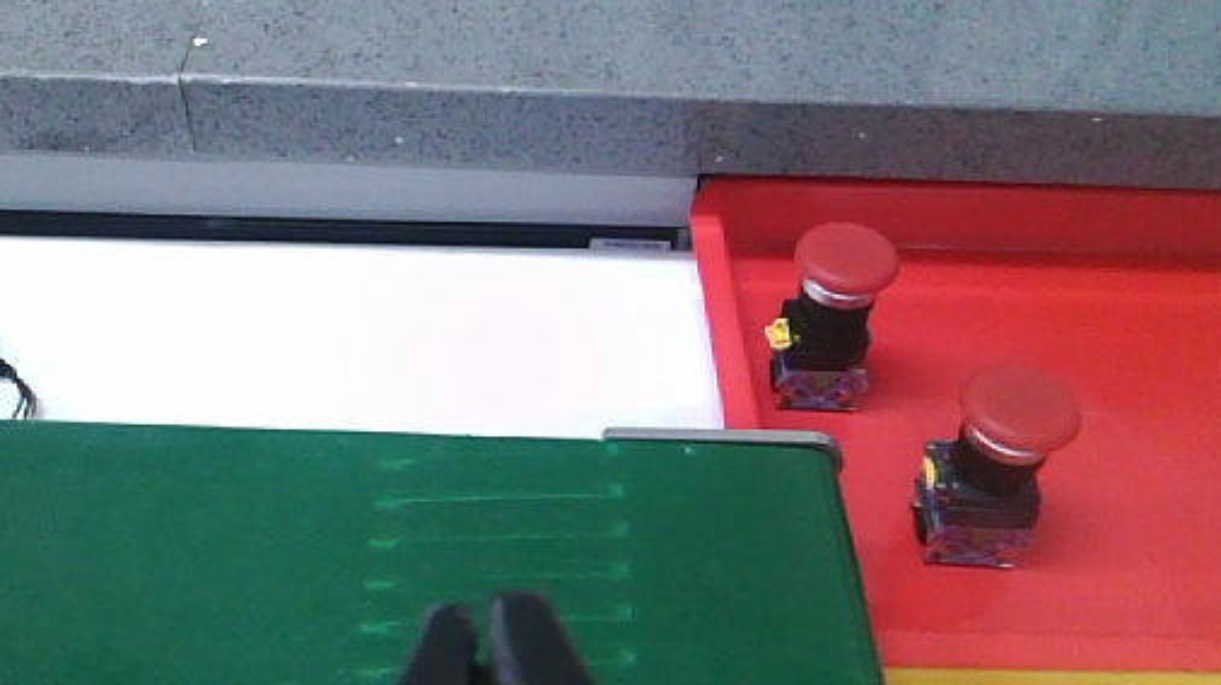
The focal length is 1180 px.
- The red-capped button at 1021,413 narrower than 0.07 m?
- yes
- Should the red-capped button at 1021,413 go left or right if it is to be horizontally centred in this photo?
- left
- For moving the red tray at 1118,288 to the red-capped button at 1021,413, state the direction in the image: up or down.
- down
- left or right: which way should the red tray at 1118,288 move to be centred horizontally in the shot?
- left
